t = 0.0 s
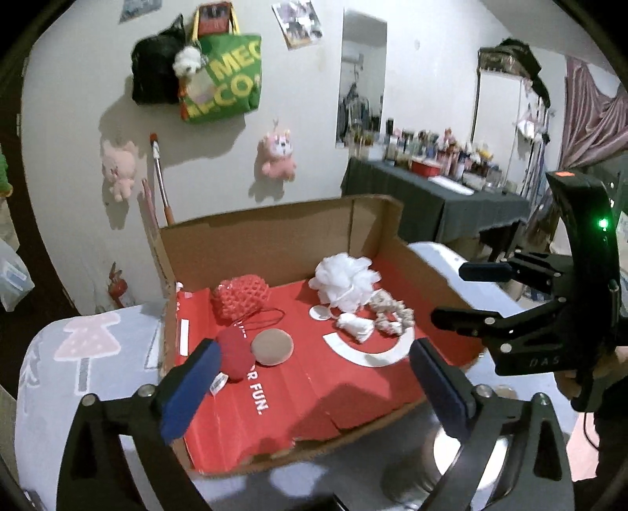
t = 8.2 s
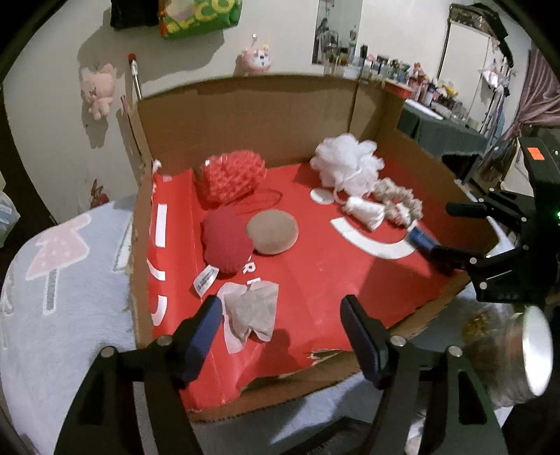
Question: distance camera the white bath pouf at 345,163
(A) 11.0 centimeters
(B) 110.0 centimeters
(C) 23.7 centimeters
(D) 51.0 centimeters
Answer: (C)

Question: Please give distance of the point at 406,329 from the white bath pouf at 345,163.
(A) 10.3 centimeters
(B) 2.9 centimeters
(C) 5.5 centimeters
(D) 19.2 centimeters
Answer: (D)

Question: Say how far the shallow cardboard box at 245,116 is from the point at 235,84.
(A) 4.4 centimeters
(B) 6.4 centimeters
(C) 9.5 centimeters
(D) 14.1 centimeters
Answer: (A)

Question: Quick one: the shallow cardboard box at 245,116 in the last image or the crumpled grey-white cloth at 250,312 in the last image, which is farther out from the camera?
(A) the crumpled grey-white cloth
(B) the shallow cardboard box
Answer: (B)

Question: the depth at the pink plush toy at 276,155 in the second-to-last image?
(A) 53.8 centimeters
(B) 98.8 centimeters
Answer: (B)

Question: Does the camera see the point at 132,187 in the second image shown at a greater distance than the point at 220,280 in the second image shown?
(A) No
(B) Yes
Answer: (B)

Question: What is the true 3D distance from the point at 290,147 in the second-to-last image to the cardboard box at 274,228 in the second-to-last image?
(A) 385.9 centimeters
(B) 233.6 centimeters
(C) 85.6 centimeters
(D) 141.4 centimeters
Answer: (C)

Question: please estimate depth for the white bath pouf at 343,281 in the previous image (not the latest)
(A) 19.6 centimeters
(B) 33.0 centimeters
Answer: (B)

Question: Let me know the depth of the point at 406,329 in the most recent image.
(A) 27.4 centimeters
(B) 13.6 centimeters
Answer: (B)

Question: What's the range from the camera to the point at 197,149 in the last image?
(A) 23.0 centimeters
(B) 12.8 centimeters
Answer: (A)

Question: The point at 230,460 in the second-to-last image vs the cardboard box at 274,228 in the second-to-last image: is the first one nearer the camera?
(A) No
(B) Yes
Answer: (B)

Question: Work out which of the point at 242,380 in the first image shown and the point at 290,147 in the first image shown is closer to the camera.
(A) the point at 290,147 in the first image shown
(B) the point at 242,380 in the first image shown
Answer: (B)

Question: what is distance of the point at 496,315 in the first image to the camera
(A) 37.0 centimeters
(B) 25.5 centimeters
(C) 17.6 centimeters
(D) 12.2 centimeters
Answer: (D)

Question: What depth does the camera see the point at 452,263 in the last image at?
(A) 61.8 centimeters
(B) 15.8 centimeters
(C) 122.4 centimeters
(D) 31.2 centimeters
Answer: (B)

